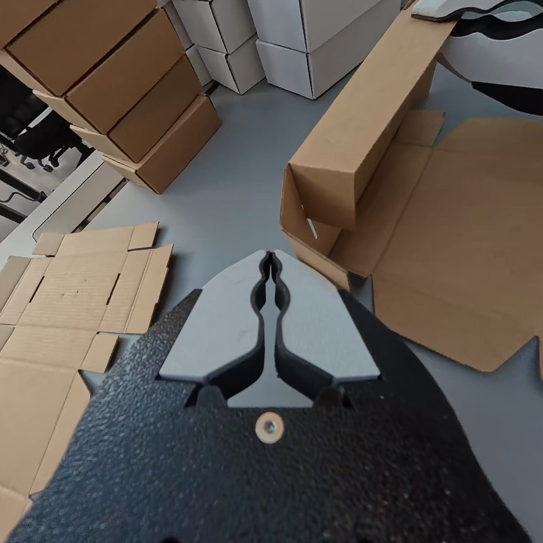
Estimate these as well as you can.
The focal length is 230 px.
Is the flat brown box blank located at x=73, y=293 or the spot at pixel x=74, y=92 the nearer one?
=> spot at pixel x=74, y=92
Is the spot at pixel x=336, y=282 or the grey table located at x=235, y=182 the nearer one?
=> spot at pixel x=336, y=282
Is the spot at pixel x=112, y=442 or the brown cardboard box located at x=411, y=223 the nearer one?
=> spot at pixel x=112, y=442
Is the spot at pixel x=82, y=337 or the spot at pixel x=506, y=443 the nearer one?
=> spot at pixel x=506, y=443
